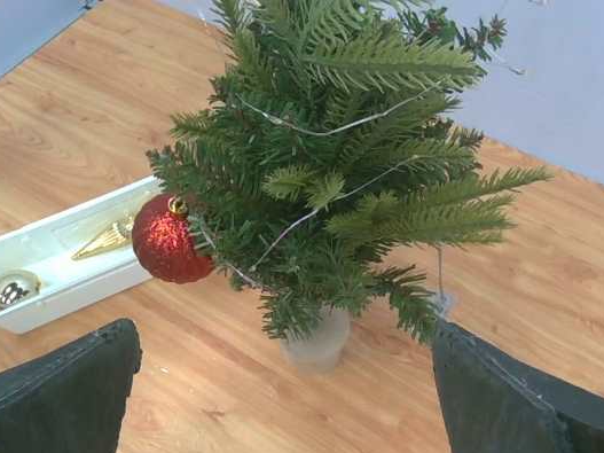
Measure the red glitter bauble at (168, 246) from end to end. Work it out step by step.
Actual span: about 5.2 cm
Edges: (147, 202), (185, 282)
Span in the image = sqrt((185 - 147)^2 + (282 - 202)^2) = 89 px
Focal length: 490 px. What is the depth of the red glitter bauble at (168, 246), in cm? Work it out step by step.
Depth = focal length * actual span / span in the image = 490 * 5.2 / 89 = 28.6 cm
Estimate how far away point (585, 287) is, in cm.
56.2
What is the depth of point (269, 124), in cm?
21.7
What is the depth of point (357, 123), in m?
0.22
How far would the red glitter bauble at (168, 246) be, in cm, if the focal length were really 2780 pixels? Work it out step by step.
Depth = focal length * actual span / span in the image = 2780 * 5.2 / 89 = 162.4 cm
